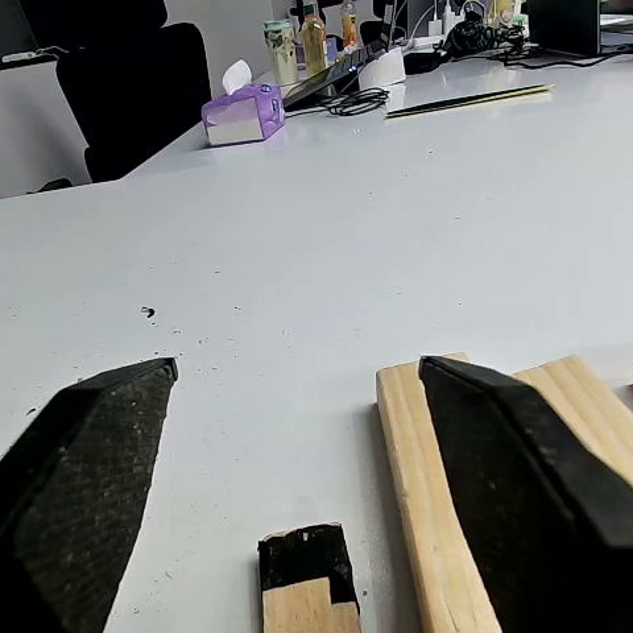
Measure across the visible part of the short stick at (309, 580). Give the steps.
Physical size ~ 2.5 cm
Endpoints: (260, 585), (351, 577)
Size in the image = sqrt((351 - 260)**2 + (585 - 577)**2) = 91 px
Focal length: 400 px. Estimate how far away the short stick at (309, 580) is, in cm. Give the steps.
Distance = focal length * physical size / size in the image = 400 * 2.5 / 91 = 11.0 cm
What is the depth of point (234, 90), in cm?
65.0
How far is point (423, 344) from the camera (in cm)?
19.7
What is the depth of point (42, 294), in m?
0.317
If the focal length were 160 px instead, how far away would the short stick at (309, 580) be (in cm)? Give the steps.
Distance = focal length * physical size / size in the image = 160 * 2.5 / 91 = 4.4 cm
